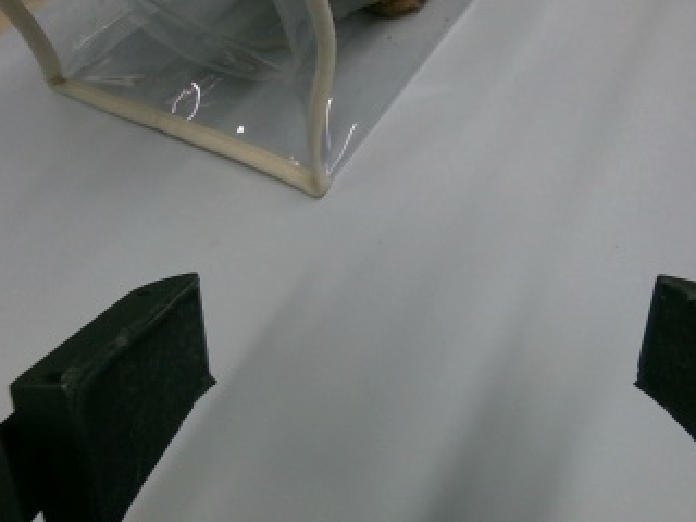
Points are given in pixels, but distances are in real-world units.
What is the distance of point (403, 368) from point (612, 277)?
0.335ft

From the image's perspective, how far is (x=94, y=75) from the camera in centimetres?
31.3

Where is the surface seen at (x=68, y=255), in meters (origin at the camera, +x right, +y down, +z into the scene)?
(-0.138, -0.003, 0.243)

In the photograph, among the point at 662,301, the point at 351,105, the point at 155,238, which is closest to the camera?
the point at 662,301

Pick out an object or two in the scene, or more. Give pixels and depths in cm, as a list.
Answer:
- bag (222, 66): 30.4 cm

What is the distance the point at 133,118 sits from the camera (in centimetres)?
28.7

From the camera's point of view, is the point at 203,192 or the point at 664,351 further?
the point at 203,192

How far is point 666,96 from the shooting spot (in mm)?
250

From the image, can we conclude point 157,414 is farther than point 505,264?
No

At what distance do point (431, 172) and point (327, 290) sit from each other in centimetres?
8.4

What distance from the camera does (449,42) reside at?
0.292m

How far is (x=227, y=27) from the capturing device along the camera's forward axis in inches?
12.76

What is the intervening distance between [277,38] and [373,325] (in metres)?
0.212

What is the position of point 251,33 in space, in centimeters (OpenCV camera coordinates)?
(-6.4, -15.1, 31.8)

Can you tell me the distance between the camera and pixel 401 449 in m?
0.178

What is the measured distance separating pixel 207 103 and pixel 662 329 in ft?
0.903

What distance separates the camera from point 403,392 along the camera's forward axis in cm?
18.9

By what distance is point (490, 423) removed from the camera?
0.179 m
